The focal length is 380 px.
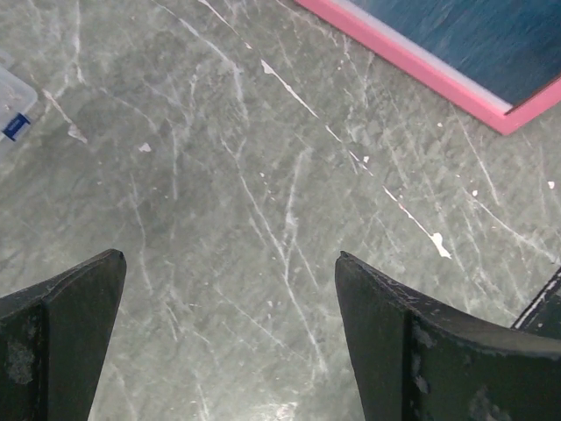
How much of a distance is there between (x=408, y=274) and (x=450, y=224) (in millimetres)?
84

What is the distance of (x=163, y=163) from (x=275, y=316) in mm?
209

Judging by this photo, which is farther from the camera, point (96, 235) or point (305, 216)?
point (305, 216)

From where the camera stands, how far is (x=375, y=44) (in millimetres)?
486

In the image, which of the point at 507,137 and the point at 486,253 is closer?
the point at 486,253

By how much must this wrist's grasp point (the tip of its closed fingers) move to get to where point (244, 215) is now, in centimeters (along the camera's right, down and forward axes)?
(-2.0, -1.3, 27.6)

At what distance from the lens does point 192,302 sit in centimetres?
39.4

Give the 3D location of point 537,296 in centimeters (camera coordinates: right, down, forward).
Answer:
(30.3, 10.1, 47.5)

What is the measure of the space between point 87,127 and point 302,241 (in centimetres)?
27.5

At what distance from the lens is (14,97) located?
36.1cm

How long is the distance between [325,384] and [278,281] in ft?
0.390

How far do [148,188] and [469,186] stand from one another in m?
0.385

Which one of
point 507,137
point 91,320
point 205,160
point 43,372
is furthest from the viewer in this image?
point 507,137

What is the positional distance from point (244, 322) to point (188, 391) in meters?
0.089

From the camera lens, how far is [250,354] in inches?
15.56

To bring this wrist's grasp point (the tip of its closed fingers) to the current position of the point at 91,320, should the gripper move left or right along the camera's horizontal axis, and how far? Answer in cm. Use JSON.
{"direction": "left", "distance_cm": 3.8}

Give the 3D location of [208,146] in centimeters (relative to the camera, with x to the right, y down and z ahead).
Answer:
(-8.4, -7.3, 43.1)

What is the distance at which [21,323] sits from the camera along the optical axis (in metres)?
0.076

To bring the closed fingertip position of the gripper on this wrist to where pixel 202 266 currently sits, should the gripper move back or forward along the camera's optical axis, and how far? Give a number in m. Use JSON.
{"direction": "forward", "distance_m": 0.255}

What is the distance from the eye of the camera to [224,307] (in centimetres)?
39.9

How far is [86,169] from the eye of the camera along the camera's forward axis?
0.398 m

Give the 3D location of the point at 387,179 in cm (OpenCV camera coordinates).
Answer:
(12.7, -3.7, 46.7)

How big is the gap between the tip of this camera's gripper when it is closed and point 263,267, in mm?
272

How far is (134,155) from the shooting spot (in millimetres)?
412

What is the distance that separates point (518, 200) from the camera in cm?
49.5

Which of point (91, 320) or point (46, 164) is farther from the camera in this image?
point (46, 164)

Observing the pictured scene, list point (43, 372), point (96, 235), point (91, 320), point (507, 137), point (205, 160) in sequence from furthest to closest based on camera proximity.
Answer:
point (507, 137), point (205, 160), point (96, 235), point (91, 320), point (43, 372)
